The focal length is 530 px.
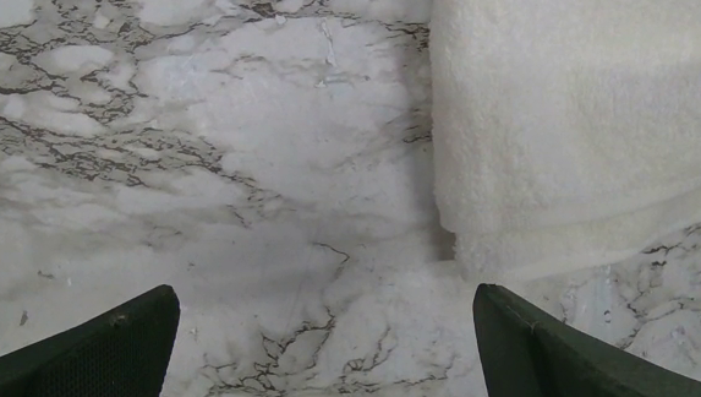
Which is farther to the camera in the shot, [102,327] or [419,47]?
[419,47]

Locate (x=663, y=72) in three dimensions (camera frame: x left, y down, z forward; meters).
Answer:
(-0.113, -0.045, 0.193)

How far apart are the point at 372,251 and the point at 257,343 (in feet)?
0.197

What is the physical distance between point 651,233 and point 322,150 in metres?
0.135

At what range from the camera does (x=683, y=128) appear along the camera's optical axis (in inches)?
7.51

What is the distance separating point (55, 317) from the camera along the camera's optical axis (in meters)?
0.202

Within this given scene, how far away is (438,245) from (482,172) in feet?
0.135

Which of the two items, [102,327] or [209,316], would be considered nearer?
[102,327]

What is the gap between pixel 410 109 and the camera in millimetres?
209

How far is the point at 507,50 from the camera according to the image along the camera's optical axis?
188mm

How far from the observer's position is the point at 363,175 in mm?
210

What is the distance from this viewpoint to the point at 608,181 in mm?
195

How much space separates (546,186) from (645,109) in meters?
0.044

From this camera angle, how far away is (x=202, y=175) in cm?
20.2

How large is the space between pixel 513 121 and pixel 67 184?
0.540ft

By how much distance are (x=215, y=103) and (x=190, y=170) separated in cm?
2.7

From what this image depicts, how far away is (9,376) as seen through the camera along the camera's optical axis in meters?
0.080

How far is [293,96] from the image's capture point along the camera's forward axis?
203 mm

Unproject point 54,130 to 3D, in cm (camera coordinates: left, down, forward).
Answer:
(10.8, -2.5, 19.4)

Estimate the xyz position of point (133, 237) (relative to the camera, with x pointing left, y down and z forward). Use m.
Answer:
(0.083, 0.015, 0.202)
